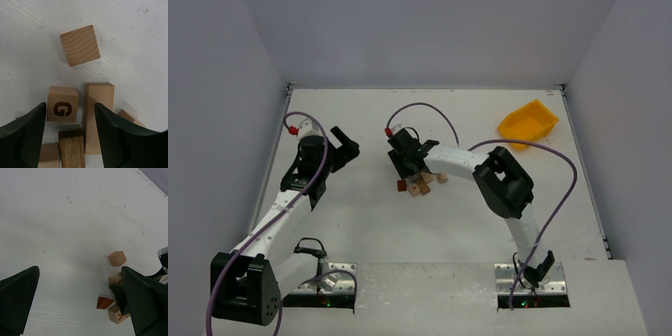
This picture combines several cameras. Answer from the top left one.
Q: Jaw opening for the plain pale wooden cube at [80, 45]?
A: 3.2 cm
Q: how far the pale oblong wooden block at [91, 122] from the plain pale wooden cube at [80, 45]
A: 8.4 cm
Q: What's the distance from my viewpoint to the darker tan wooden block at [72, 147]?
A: 15.7 cm
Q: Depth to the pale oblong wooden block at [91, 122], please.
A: 15.4 cm
